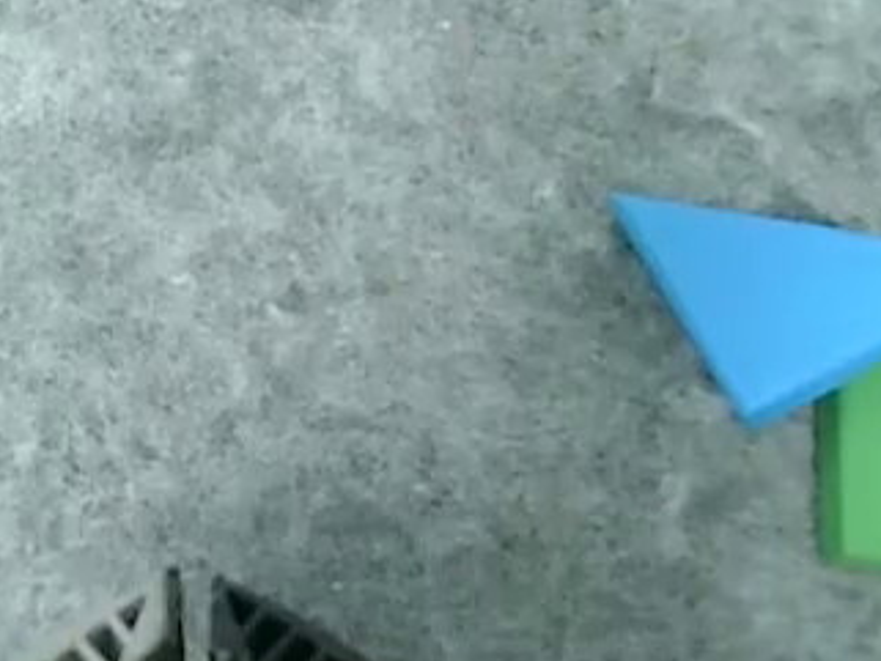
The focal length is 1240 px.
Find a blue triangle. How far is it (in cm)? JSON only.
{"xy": [800, 300], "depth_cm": 13.6}
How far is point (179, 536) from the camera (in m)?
0.144
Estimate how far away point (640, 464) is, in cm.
14.5
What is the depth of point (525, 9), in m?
0.158
